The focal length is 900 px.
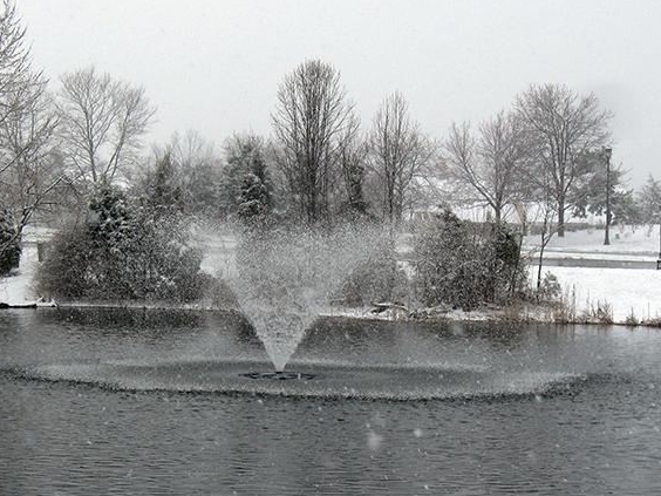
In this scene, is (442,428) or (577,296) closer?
(442,428)

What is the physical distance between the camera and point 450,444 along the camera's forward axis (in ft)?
41.8

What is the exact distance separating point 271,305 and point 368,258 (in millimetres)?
4427

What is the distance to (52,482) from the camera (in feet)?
33.6

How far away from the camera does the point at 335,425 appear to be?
14.0 metres

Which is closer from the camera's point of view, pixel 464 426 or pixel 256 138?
pixel 464 426

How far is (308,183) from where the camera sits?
41.9m

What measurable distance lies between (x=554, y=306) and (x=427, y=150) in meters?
42.7

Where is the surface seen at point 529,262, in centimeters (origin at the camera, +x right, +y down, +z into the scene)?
(807, 58, 3719)

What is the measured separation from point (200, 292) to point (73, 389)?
2139 cm

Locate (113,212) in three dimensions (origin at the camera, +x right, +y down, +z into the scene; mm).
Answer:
(-9255, -1501, 38087)

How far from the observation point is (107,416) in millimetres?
14144

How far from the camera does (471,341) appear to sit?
2703cm

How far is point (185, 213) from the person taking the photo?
39.2 m

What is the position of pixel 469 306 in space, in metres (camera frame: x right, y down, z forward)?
(5.39, 2.29, 35.38)

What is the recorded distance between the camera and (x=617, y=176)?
77.7 metres

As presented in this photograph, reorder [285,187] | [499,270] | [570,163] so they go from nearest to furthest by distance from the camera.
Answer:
[499,270] < [285,187] < [570,163]

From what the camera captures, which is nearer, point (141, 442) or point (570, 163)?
point (141, 442)

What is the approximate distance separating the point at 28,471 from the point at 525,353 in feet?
53.3

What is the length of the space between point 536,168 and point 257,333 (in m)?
46.4

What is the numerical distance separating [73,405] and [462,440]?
21.6 ft

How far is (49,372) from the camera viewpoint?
1882cm

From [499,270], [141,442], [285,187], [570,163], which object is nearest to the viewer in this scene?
[141,442]
